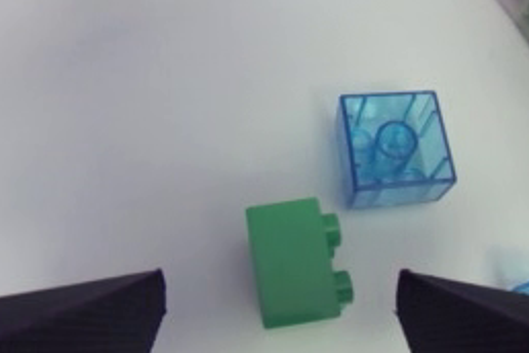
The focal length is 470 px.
> the green brick @ (302, 290), width
Give it in millimeters. Digits only.
19
> what length is the green brick @ (302, 290)
Give it in millimeters. Digits only.
31
> What's the distance from my viewpoint to the green brick @ (302, 290) (millimeters)? Digits only.
111
